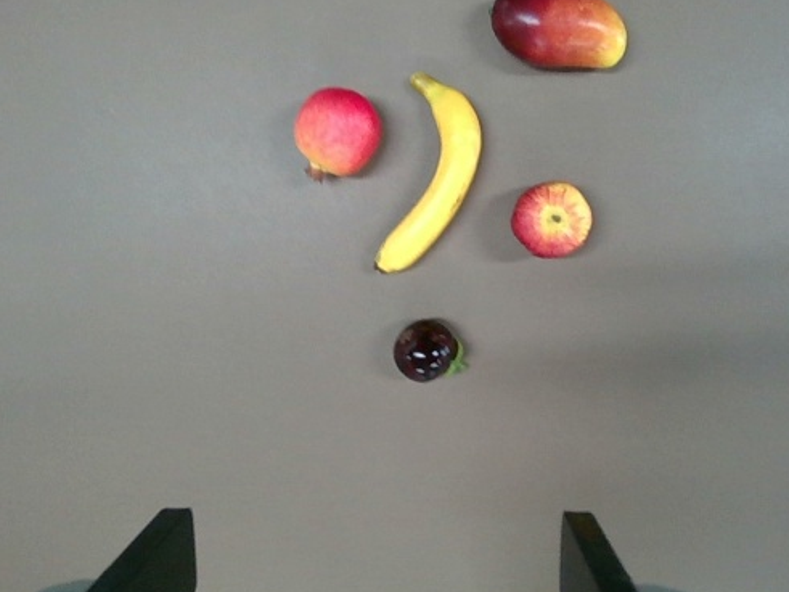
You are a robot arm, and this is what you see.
Prompt: One person says the apple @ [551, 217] is left of the banana in the camera view; another says right. Which word did the correct person use: right or left?
Response: Right.

Prompt: If the banana were spun around to face directly away from the apple, which side of the picture would it be facing, right or left?
Response: Left.

